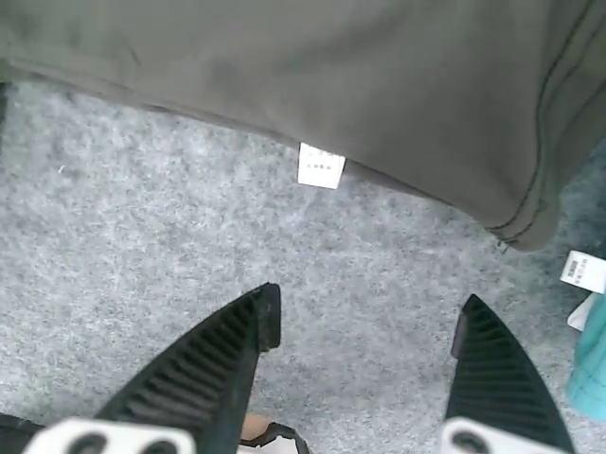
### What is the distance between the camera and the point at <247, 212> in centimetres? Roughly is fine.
about 17 centimeters

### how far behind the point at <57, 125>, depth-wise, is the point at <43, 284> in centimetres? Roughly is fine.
about 3 centimeters

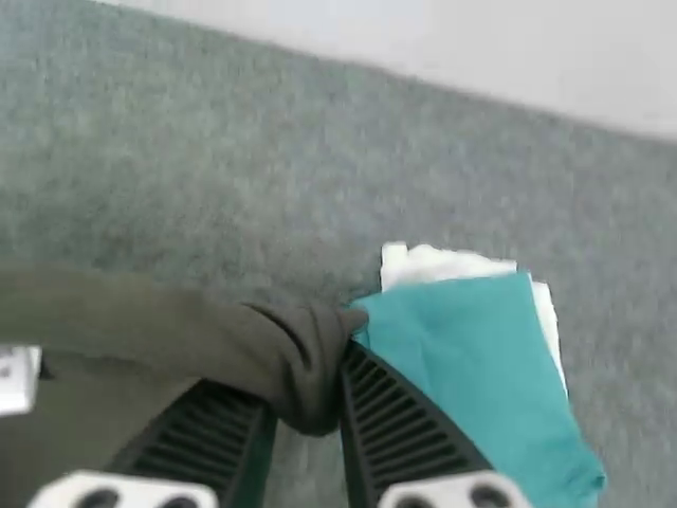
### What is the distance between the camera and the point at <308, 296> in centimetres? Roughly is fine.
about 37 centimeters

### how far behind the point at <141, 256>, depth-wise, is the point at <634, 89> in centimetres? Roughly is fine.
about 13 centimeters

